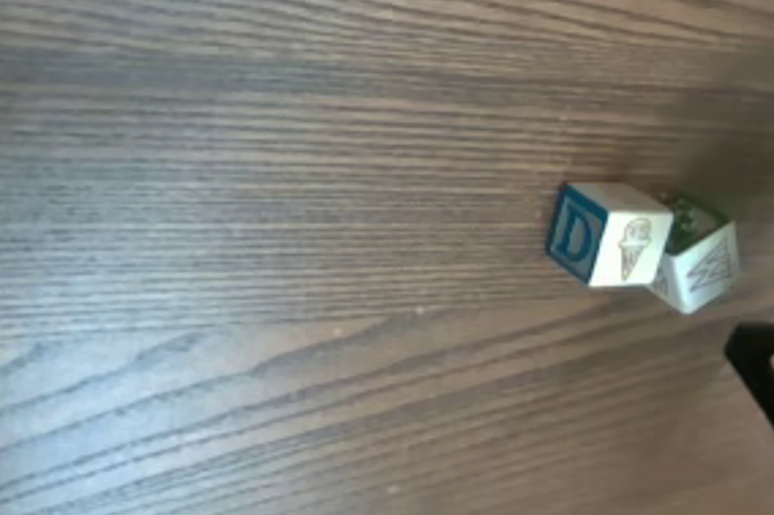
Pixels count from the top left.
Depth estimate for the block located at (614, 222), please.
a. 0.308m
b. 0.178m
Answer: a.
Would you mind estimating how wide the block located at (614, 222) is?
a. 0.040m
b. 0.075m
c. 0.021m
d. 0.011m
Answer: a.
